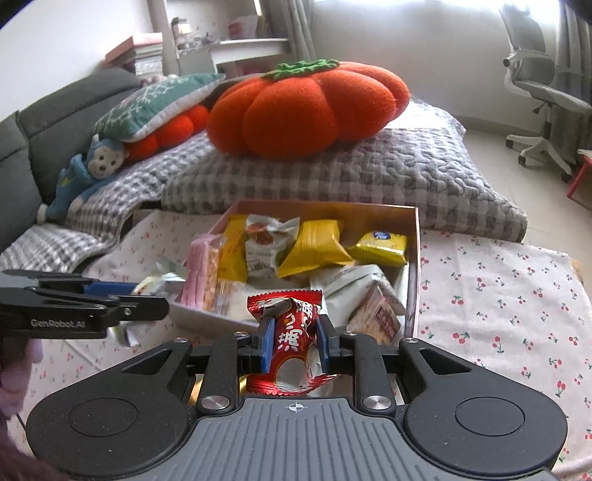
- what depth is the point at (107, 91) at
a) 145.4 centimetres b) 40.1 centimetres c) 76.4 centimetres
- c) 76.4 centimetres
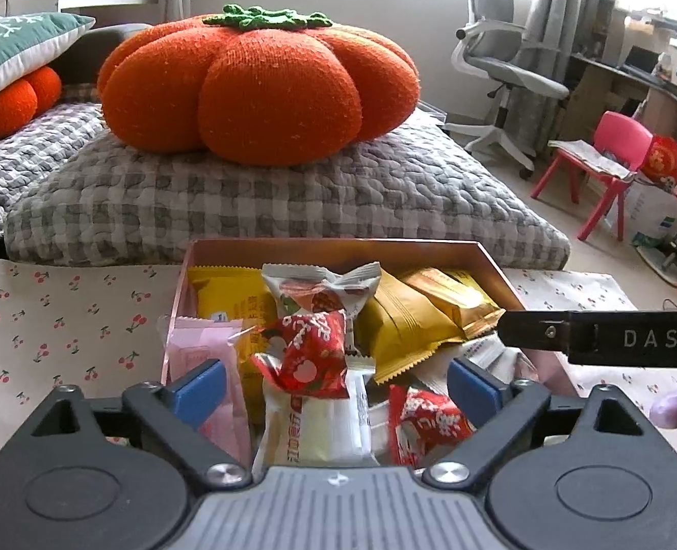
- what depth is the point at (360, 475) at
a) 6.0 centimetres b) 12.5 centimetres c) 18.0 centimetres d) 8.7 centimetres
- a) 6.0 centimetres
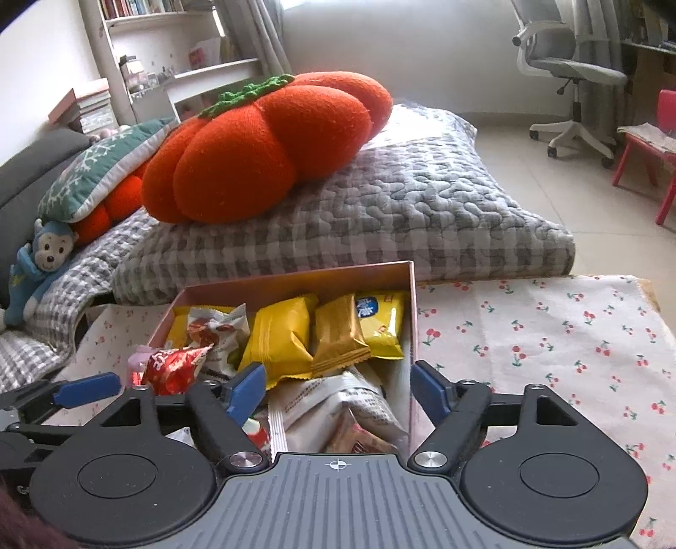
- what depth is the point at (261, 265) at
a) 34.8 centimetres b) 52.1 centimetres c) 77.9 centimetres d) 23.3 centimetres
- a) 34.8 centimetres
